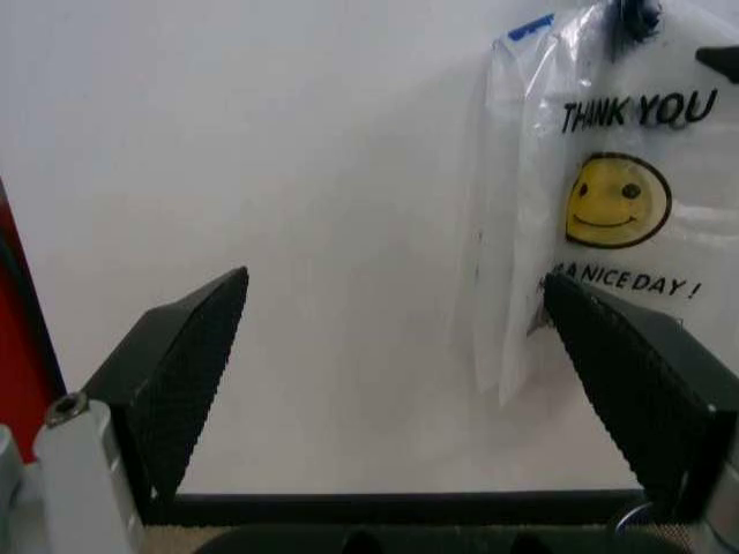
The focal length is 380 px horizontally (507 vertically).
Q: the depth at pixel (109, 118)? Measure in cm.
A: It's roughly 46.9 cm from the lens.
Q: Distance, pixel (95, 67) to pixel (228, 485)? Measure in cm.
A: The distance is about 49.0 cm.
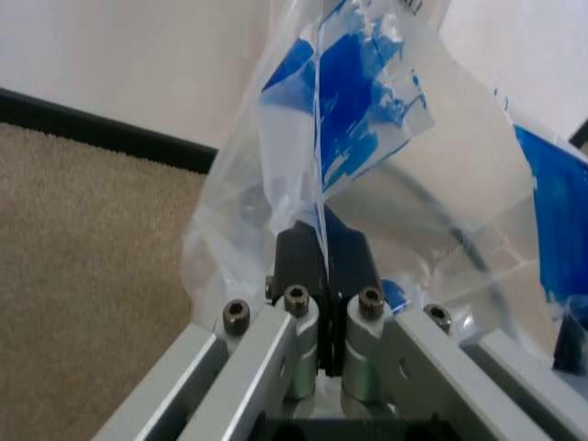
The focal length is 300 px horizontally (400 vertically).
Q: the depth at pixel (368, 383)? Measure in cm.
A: It's roughly 9.2 cm from the lens.
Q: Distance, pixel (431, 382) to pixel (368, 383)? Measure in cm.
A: The distance is about 2.8 cm.
